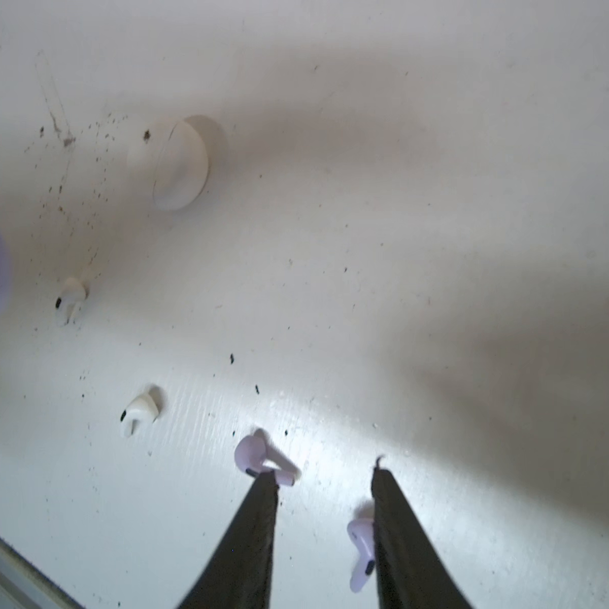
**Question:** If the smooth lavender earbud seen at column 359, row 527 and the white earbud seen at column 71, row 297 are sorted by x with reverse=True, which ends up last, the smooth lavender earbud seen at column 359, row 527 or the white earbud seen at column 71, row 297?
Options: the white earbud | the smooth lavender earbud
**Answer:** the white earbud

**Question:** Switching this landscape shot to portrait by rotating it 90 degrees to the right, is the white earbud seen at column 71, row 297 above or below the smooth lavender earbud seen at column 359, row 527?
Options: above | below
**Answer:** above

**Question:** Suppose a laser rangefinder on the camera measures both. Which reflection returns later, the smooth lavender earbud seen at column 359, row 527 or the white earbud seen at column 71, row 297?
Options: the white earbud | the smooth lavender earbud
**Answer:** the white earbud

**Question:** Is the sign of range_to(the white earbud seen at column 71, row 297) minus range_to(the smooth lavender earbud seen at column 359, row 527) positive or negative?
Options: negative | positive
**Answer:** positive

**Question:** Pulling a blind down over this picture from the top, which disappears first: the white earbud seen at column 71, row 297 or the smooth lavender earbud seen at column 359, row 527?
Options: the white earbud | the smooth lavender earbud
**Answer:** the white earbud

